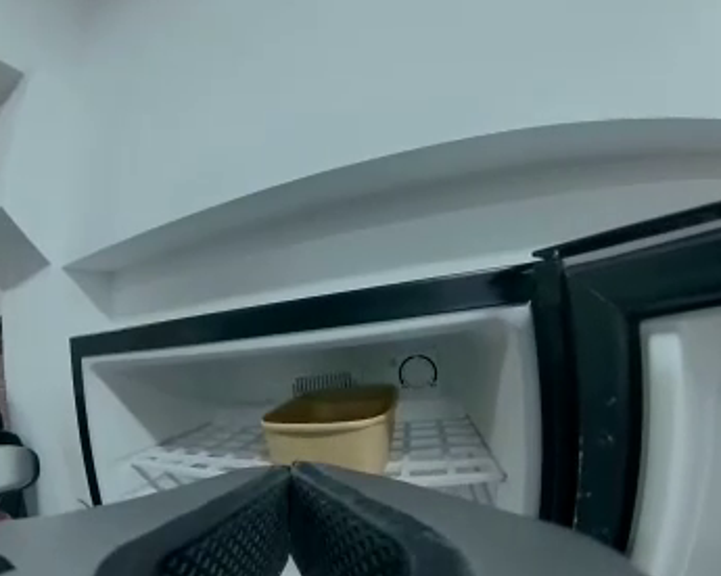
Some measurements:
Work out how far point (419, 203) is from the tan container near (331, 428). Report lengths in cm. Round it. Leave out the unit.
51
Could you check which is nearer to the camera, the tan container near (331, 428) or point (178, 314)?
tan container near (331, 428)
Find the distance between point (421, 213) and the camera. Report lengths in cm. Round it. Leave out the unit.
64
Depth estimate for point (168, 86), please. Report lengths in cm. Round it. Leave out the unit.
61
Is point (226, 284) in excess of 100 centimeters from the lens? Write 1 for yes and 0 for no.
0
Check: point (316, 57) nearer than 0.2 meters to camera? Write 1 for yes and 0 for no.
0
